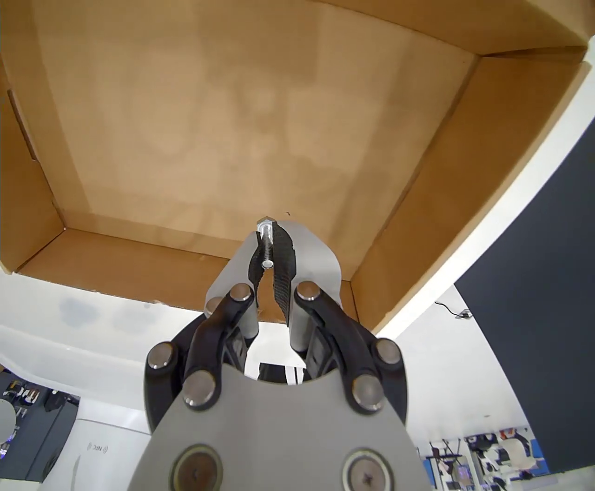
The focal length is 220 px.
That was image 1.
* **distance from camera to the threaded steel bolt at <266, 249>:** 12.4 cm
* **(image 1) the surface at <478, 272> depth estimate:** 80.2 cm
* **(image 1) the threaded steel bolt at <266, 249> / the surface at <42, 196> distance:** 22.1 cm
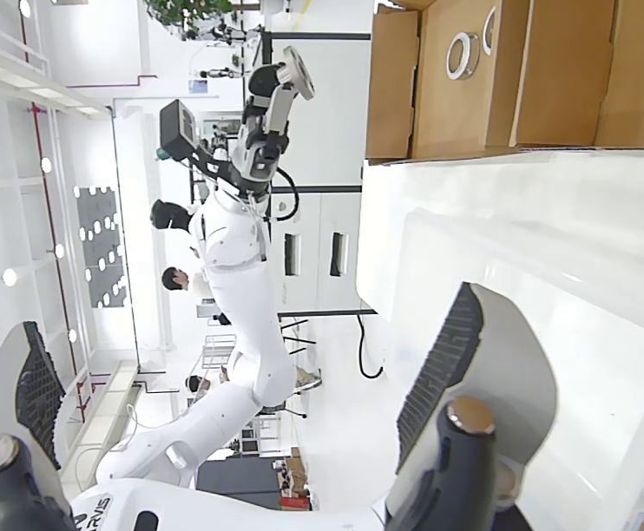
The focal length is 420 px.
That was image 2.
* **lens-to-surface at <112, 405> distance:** 611.8 cm
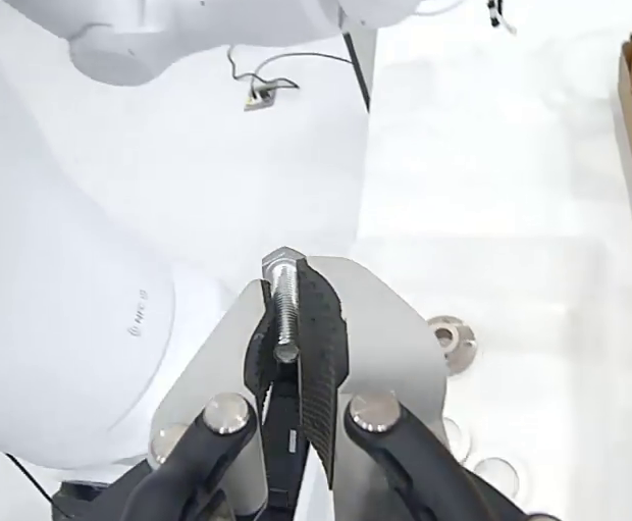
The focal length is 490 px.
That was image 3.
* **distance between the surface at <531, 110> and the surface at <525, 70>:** 6.1 cm
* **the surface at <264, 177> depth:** 158.0 cm
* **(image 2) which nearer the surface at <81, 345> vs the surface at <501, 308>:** the surface at <501, 308>
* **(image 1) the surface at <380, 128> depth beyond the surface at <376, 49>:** 2.6 cm
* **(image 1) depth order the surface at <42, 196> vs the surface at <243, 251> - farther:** the surface at <42, 196>
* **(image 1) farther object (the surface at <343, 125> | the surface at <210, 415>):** the surface at <343, 125>
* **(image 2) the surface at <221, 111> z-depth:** 609.7 cm
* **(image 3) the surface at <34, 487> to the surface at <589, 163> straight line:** 151.8 cm
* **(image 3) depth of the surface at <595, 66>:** 54.1 cm
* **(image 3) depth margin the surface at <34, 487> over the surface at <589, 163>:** 81.0 cm
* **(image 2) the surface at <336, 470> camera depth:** 360.9 cm
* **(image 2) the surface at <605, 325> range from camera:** 33.7 cm
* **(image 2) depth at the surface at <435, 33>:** 60.8 cm
